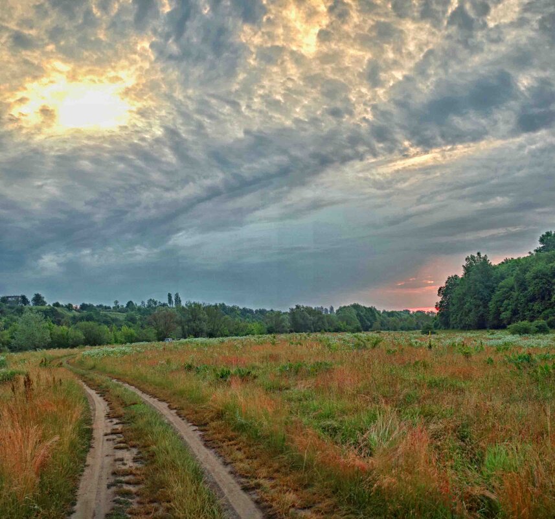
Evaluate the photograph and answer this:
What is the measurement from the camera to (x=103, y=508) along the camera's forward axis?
6195 mm

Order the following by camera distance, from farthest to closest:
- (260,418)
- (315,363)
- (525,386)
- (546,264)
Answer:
(546,264) → (315,363) → (525,386) → (260,418)

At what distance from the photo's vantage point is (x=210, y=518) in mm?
5496

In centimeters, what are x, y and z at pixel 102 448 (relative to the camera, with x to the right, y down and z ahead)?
(-443, 478, 924)

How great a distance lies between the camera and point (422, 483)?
19.4ft

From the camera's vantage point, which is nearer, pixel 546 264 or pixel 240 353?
pixel 240 353

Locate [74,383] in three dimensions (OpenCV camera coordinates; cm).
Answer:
(-1030, 627, 1847)

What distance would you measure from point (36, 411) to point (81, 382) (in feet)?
39.9

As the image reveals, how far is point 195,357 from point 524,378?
789 inches

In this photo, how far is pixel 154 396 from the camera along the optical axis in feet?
51.4

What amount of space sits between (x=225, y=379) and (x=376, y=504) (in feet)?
39.3

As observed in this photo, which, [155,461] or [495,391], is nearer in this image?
[155,461]

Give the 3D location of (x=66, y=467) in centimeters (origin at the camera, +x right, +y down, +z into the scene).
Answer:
(-438, 431, 756)

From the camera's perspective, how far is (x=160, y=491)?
654 centimetres

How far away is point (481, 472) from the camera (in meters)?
6.69

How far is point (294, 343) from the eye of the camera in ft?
114

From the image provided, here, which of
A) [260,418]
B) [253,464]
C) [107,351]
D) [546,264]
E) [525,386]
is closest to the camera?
[253,464]

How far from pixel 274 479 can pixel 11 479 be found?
470cm

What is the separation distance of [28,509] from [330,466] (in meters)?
5.25

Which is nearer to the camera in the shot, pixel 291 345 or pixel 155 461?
pixel 155 461

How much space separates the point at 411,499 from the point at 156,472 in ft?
16.1

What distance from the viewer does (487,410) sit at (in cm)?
915

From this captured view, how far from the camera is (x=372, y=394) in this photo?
1168 centimetres
